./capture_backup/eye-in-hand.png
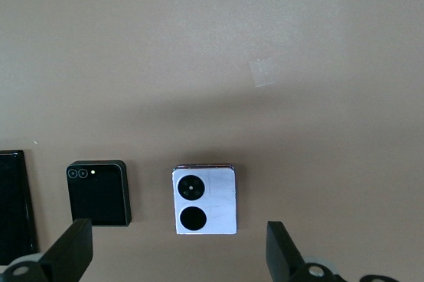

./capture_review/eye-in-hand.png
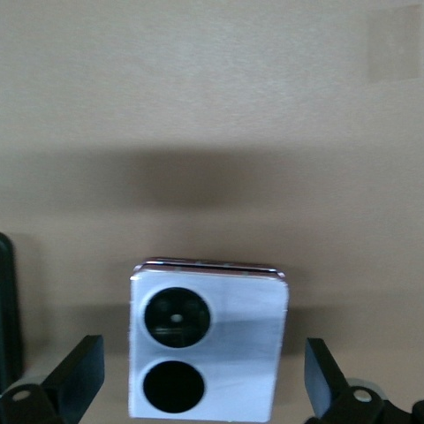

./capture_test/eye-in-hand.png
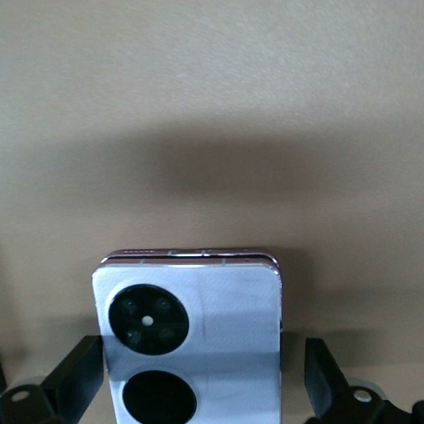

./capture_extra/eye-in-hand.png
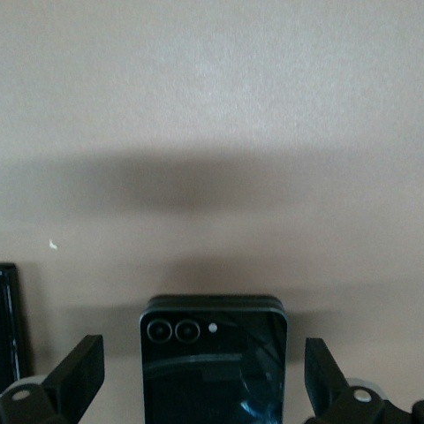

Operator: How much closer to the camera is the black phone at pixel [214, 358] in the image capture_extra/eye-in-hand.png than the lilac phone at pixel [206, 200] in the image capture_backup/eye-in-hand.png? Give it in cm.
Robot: 18.5 centimetres.
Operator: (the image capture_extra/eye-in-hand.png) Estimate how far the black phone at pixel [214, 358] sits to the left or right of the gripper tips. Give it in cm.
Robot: 0.4 centimetres to the right.
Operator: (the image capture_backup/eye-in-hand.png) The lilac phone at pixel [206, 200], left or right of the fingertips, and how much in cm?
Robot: 1.8 centimetres to the right.
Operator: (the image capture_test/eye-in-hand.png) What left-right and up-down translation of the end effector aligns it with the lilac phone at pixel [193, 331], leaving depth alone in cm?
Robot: 0.3 centimetres to the left / 1.9 centimetres up.
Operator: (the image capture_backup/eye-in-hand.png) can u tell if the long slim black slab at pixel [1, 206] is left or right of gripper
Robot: Left.
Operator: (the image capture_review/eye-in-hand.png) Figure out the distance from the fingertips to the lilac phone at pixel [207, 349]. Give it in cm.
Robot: Approx. 0.5 centimetres.
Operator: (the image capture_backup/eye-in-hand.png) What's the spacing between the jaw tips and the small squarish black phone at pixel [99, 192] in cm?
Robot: Approx. 23.1 centimetres.
